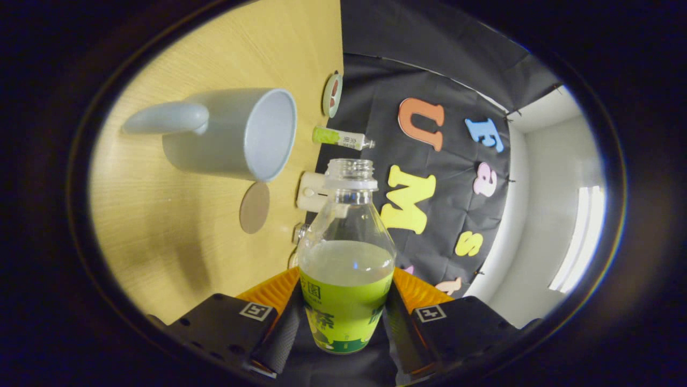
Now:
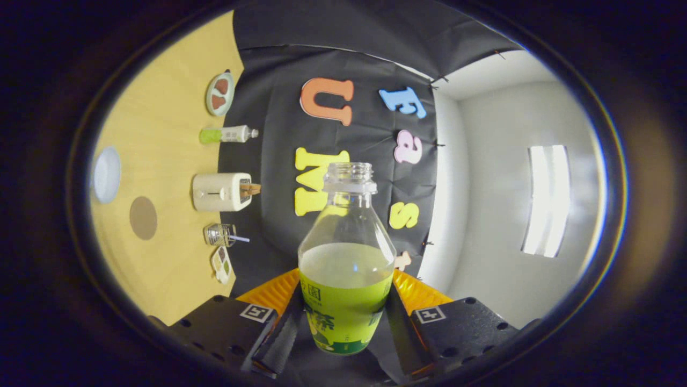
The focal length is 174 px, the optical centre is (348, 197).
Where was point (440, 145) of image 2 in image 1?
[511, 181]
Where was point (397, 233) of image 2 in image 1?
[458, 260]
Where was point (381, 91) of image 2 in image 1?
[467, 120]
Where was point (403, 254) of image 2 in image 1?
[456, 280]
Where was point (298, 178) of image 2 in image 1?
[388, 195]
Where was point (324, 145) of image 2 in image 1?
[416, 167]
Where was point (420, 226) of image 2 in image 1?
[479, 255]
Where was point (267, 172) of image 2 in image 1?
hidden
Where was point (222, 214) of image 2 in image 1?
[307, 214]
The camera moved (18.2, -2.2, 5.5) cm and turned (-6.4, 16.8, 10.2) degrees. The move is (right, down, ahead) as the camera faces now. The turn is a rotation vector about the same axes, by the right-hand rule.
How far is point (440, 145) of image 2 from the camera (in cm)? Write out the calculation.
Same point in image 1: (511, 181)
Lens distortion: too large to triangulate
Depth by eye ≈ 106.7 cm
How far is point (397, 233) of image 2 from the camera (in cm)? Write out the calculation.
Same point in image 1: (458, 260)
Lens distortion: too large to triangulate
Depth by eye ≈ 108.8 cm
